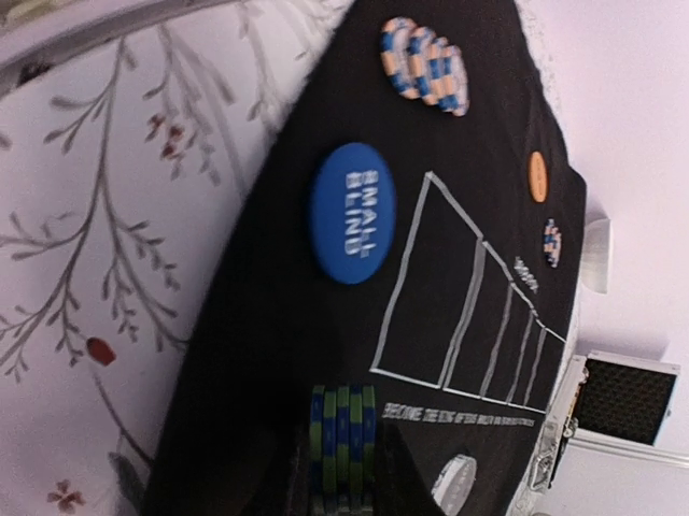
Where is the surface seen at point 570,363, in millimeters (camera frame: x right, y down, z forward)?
(451, 218, 605)

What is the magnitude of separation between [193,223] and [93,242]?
0.03m

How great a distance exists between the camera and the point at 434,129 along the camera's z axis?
0.561ft

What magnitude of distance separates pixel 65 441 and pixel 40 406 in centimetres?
1.1

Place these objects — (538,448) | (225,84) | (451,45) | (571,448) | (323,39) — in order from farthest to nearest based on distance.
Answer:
(571,448), (538,448), (451,45), (323,39), (225,84)

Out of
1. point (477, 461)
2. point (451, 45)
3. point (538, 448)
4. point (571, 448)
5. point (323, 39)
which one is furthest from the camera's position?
point (571, 448)

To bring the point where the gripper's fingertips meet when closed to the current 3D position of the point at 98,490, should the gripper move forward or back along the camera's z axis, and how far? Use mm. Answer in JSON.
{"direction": "back", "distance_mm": 23}

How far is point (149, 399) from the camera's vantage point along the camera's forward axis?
8.3 centimetres

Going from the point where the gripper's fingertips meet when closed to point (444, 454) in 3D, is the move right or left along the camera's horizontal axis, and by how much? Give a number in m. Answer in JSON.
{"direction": "right", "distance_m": 0.067}

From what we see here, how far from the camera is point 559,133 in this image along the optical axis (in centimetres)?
38.9

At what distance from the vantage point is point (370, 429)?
8.7cm

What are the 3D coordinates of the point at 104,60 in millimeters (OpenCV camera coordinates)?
(-58, -48, 69)

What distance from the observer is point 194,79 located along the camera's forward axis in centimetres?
8.7

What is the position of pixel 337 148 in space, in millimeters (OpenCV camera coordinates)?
(-1, -34, 117)

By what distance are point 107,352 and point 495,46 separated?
0.30 metres

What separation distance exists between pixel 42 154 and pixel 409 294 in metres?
0.15

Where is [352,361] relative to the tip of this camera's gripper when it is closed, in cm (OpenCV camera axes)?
(0.4, -1.0, 4.4)

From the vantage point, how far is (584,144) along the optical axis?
0.45m

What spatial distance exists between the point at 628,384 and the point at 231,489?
78.3 cm

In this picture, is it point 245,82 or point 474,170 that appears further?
point 474,170

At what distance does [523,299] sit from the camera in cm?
29.8

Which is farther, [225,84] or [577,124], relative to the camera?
[577,124]

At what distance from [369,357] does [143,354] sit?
9.0 cm

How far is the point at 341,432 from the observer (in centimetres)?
8.7

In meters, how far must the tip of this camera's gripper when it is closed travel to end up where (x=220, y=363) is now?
0.04

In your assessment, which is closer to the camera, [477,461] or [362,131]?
[362,131]

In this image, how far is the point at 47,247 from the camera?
65 mm
